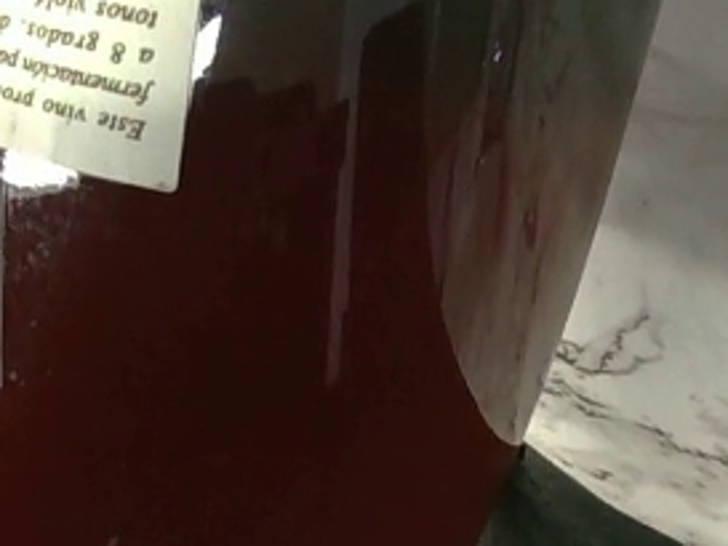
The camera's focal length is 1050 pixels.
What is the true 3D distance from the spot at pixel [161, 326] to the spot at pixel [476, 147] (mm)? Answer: 28 mm
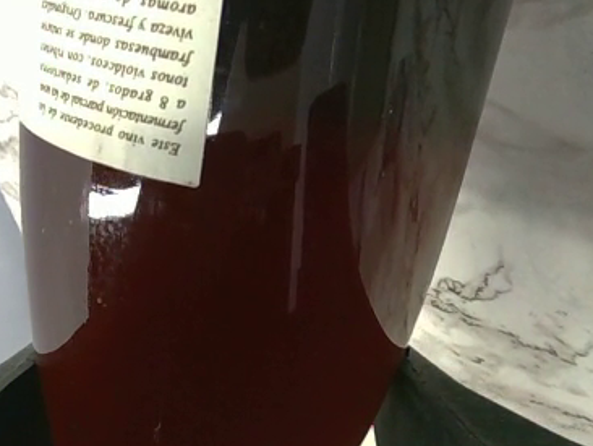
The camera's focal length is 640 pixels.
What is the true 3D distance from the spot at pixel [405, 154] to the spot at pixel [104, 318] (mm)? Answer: 46 mm
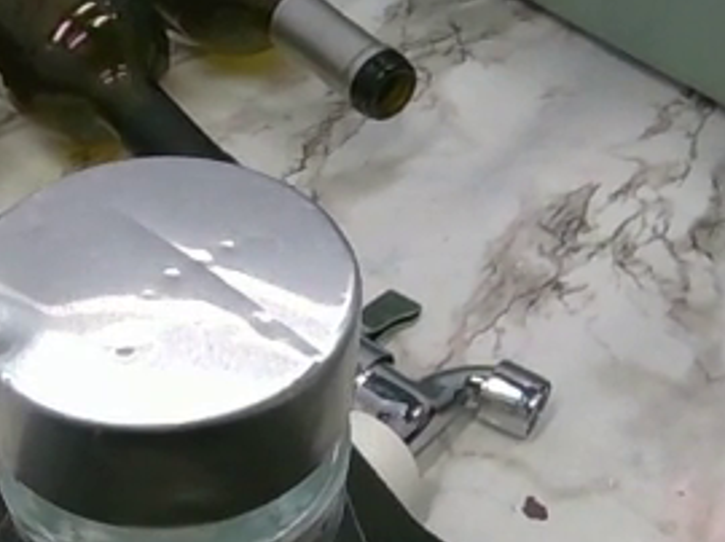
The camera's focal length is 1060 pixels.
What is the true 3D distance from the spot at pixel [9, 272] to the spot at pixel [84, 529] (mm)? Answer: 24 mm
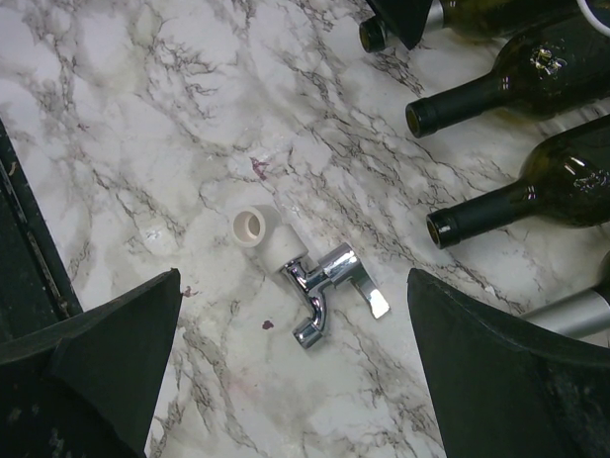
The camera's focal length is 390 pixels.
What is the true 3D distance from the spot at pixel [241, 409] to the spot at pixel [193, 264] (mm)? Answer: 131 mm
